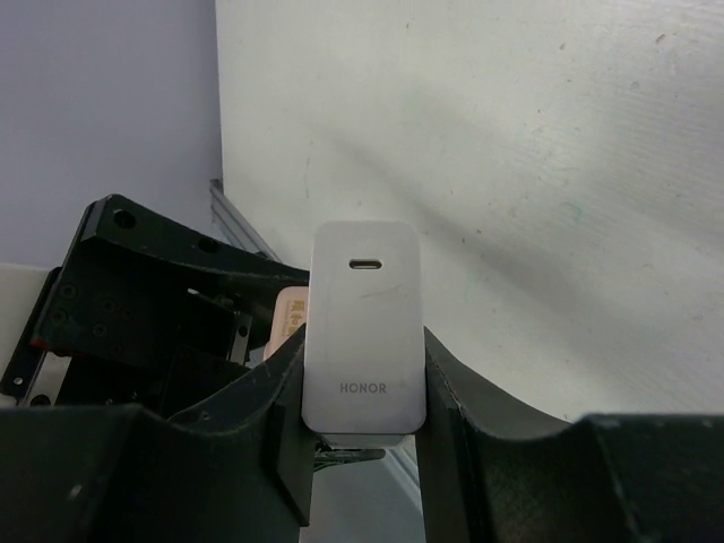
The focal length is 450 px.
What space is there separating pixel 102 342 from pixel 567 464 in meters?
0.175

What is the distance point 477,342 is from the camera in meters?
0.307

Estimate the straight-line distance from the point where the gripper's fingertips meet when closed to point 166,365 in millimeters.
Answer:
94

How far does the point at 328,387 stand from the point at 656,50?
0.629ft

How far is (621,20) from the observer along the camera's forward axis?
189mm

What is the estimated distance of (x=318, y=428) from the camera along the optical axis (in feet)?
0.327

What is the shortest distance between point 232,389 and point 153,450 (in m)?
0.048

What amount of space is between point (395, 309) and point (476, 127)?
0.194 m

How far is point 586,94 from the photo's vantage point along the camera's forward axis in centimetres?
20.8

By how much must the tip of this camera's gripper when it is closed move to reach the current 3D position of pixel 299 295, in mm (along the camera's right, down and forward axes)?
(-27, -11, 27)

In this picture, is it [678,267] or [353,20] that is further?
[353,20]

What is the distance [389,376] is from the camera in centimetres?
10.2

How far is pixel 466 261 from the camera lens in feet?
0.978

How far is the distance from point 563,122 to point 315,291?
0.175 metres

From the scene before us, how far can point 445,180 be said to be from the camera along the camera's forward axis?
29.7 centimetres

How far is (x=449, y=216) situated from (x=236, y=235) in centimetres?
45.5

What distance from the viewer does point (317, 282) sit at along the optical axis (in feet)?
0.369

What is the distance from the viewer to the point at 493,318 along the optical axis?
29.0 cm

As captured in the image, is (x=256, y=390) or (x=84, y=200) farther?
(x=84, y=200)

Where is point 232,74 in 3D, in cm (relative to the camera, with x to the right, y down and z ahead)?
(-17.7, -26.1, 56.3)

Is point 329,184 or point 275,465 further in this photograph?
point 329,184

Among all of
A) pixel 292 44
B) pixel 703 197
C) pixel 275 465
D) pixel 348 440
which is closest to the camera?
pixel 275 465

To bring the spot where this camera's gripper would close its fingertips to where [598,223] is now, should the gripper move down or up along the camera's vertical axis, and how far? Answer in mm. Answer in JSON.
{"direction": "up", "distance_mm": 45}

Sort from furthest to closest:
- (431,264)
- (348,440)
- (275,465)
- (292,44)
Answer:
1. (292,44)
2. (431,264)
3. (348,440)
4. (275,465)

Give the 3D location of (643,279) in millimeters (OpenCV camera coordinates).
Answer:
(128, 1, 207)

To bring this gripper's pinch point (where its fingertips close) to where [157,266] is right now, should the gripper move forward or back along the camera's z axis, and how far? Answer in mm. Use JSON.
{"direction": "forward", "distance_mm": 32}

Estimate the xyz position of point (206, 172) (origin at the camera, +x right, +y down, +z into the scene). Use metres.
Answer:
(-0.258, -0.166, 0.695)
